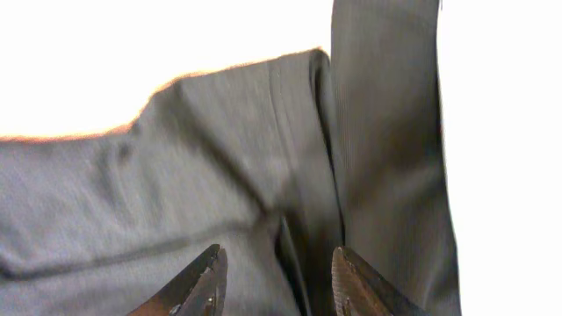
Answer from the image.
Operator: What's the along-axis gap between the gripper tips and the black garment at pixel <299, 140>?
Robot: 5.7 cm
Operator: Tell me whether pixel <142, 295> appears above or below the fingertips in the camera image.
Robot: below
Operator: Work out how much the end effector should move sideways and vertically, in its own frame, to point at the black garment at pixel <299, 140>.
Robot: right by 1.0 cm, up by 2.1 cm
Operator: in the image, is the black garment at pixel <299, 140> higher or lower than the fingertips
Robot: higher
